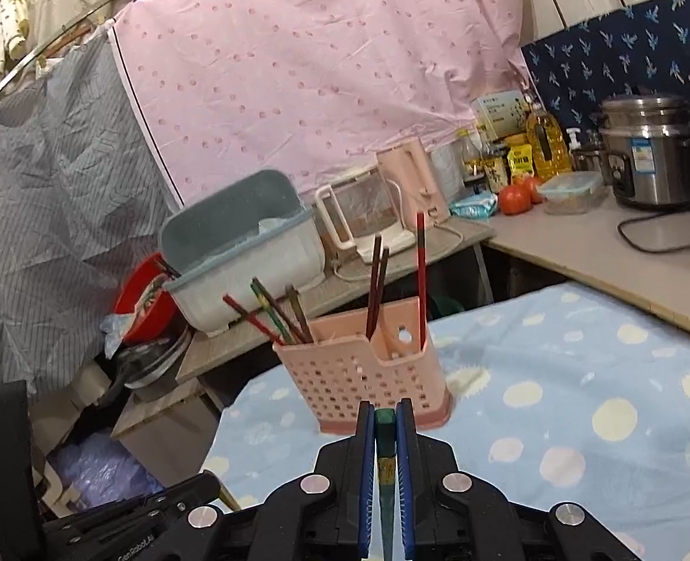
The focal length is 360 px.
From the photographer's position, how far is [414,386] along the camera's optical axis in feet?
1.281

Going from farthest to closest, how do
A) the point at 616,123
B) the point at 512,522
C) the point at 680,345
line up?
the point at 616,123
the point at 680,345
the point at 512,522

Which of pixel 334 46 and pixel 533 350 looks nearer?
pixel 533 350

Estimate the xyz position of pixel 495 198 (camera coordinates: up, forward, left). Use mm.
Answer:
(244, 968, -424)

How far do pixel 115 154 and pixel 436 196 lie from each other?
965 mm

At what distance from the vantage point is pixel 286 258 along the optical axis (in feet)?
2.749

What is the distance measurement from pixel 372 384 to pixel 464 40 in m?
1.185

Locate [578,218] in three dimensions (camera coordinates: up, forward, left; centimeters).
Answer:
(15.8, 70.9, -52.9)

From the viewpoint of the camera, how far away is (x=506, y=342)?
0.491 metres

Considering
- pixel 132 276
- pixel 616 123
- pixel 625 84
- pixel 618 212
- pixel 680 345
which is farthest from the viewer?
pixel 132 276

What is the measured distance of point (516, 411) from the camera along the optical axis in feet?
1.191

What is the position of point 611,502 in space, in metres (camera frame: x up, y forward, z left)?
(-0.186, 0.206, -0.226)

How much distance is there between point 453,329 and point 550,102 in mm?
1054

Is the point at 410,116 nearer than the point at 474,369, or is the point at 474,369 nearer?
the point at 474,369

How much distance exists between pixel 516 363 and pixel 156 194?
104.0 centimetres

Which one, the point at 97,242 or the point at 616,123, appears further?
the point at 97,242

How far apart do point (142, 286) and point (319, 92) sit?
31.87 inches

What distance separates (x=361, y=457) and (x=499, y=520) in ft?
0.129

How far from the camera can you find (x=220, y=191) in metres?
0.895

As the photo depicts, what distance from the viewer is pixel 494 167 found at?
1047 millimetres

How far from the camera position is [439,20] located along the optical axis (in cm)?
98.2

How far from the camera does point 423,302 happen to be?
1.272 ft

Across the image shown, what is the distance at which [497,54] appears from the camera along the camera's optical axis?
1.037 meters
